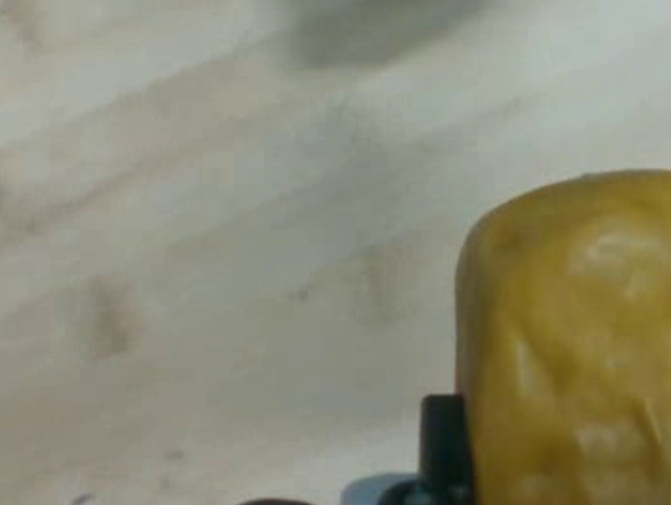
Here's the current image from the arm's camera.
Q1. Find the distance between the surface at (557, 416) and the camera. Use centimetres. Format: JSON
A1. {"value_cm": 15.2}

Q2. Tell me the distance from the camera to the surface at (130, 71). Use centimetres. Format: JSON
A2. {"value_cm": 35.7}

Q3. 26 centimeters — is the surface at (519, 425) closer than that to the camera? Format: JSON
A3. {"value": true}

Q4. is the camera less than 20 centimeters away from the surface at (383, 396)
Format: JSON
A4. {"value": false}

Q5. Tell me the distance from the viewpoint to the surface at (169, 75). Use centimetres. Format: JSON
A5. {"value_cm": 35.6}

